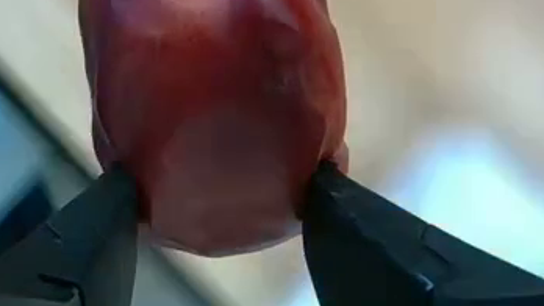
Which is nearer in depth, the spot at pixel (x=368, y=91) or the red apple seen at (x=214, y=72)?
red apple seen at (x=214, y=72)
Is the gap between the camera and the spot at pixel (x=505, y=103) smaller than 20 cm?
No
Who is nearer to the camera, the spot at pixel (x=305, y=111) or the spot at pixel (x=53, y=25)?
spot at pixel (x=305, y=111)
